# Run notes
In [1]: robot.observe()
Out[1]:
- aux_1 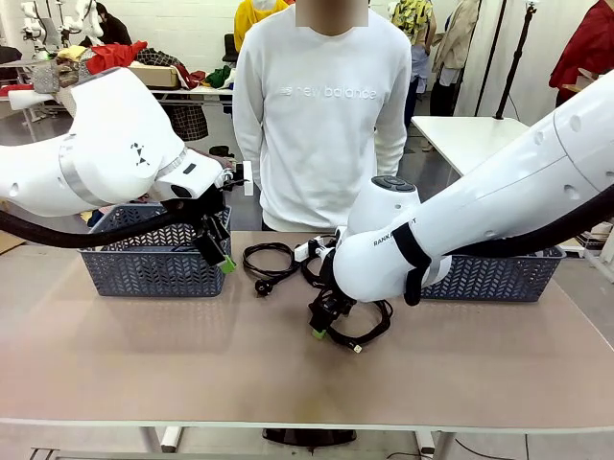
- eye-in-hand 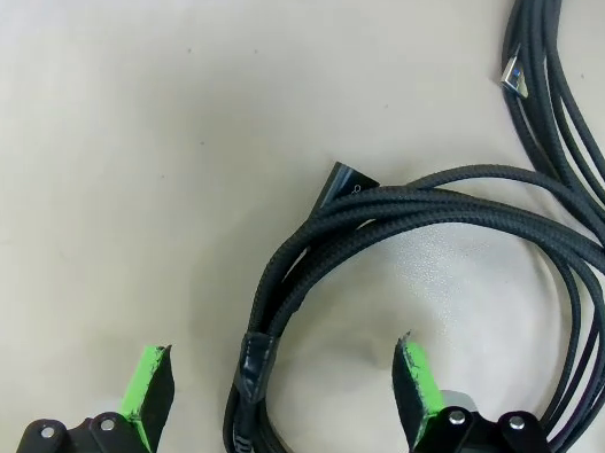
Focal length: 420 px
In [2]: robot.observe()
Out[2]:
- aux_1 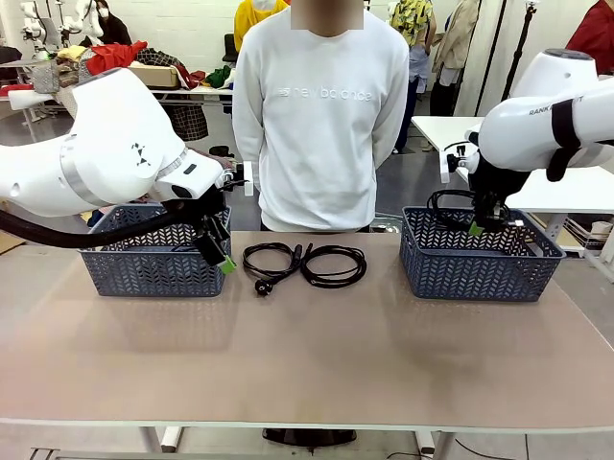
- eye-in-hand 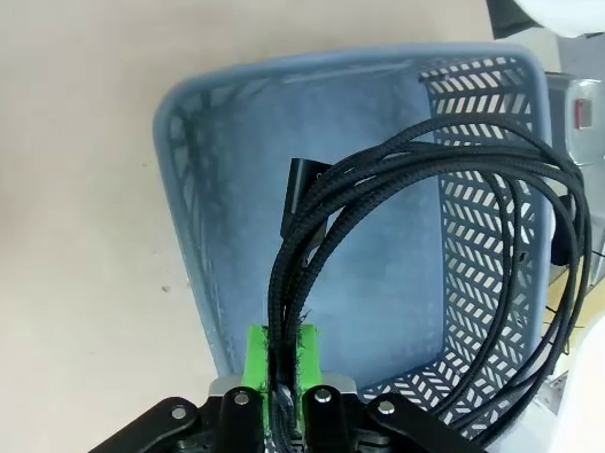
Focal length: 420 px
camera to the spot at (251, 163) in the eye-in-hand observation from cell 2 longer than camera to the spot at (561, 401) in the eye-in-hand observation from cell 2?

No.

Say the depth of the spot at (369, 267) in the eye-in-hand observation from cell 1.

I'd say 15.6 cm.

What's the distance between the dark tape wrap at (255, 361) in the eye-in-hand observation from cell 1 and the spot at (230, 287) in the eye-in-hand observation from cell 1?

Straight line: 3.2 cm.

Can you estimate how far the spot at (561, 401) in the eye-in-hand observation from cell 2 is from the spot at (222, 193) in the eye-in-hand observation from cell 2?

69.6 cm

